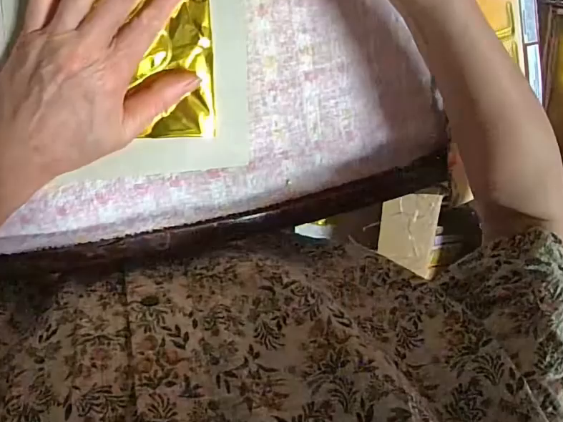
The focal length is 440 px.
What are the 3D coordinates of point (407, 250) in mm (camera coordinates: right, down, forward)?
(345, 112, 1158)

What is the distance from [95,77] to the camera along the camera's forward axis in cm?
22.7

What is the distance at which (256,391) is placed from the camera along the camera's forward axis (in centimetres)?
25.0

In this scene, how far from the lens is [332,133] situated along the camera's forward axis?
1.140ft

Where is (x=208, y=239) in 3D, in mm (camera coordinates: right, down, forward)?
(-55, 22, 336)

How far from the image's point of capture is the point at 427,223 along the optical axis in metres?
1.102

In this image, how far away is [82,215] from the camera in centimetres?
29.1

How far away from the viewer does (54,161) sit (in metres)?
0.241

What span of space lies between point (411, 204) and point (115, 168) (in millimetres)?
904

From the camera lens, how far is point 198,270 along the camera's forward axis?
32.9cm

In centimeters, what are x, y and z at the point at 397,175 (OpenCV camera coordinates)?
(10.7, -2.8, 39.1)

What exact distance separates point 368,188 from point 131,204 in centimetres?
20.2

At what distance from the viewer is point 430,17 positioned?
0.234 metres

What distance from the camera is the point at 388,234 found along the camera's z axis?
1.144 m
